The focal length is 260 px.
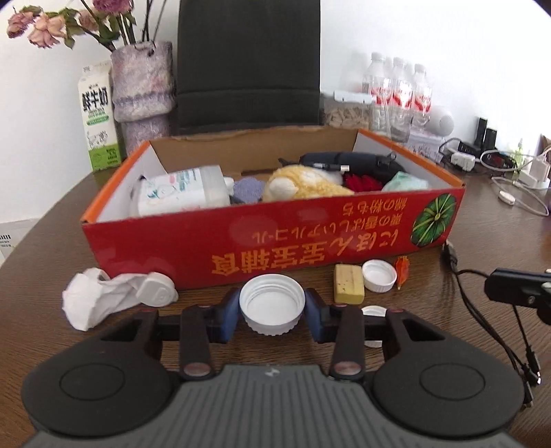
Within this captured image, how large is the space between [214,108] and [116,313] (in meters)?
0.38

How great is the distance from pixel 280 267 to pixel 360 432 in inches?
6.35

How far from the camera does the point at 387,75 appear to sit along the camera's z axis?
18.25 inches

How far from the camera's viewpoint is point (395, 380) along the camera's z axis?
51mm

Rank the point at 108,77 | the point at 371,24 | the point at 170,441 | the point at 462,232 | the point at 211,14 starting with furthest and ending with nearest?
the point at 371,24
the point at 108,77
the point at 211,14
the point at 462,232
the point at 170,441

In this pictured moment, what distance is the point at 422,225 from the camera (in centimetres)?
20.9

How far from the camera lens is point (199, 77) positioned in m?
0.39

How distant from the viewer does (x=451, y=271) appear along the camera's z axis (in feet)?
0.68

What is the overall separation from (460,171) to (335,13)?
1.495 ft

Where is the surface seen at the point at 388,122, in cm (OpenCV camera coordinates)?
(22.4, -21.0, 43.0)

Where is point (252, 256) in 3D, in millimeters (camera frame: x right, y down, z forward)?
(-15, 19, 184)

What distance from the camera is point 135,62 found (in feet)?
1.09

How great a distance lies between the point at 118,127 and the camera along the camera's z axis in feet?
1.45

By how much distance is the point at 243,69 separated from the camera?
0.39m

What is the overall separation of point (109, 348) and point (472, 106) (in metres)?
0.91

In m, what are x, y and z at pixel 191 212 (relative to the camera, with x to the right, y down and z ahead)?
(-0.050, -0.011, 0.152)

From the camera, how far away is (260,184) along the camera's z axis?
32.6 cm

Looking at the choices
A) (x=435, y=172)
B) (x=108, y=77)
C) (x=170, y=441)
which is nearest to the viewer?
(x=170, y=441)

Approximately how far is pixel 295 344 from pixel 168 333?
9.1 centimetres

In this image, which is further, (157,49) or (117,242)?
(157,49)

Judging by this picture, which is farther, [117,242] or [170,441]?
[117,242]

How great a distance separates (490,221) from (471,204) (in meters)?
0.05

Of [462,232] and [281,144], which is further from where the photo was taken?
[281,144]
